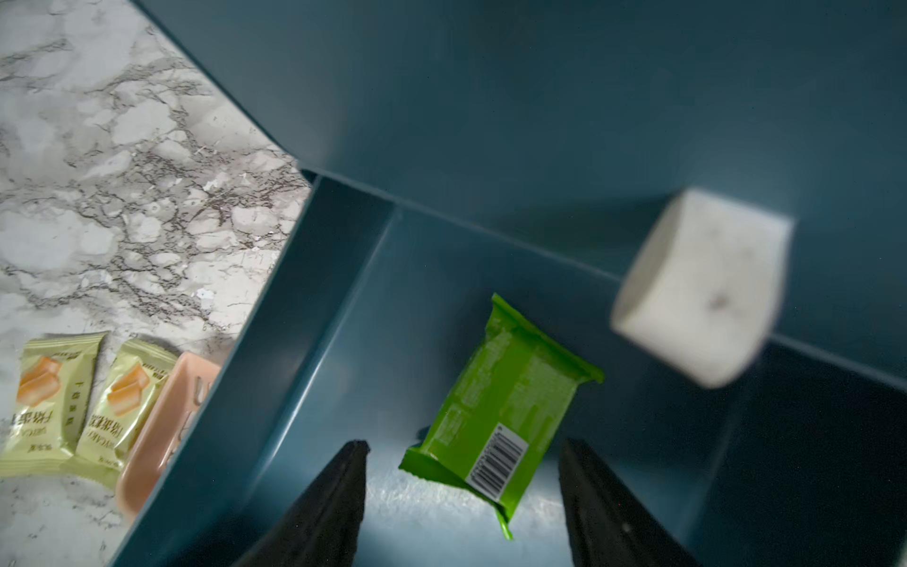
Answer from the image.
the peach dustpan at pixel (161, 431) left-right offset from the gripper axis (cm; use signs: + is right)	-20.1
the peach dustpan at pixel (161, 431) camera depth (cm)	21.4
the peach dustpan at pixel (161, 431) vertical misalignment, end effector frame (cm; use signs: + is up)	-9.2
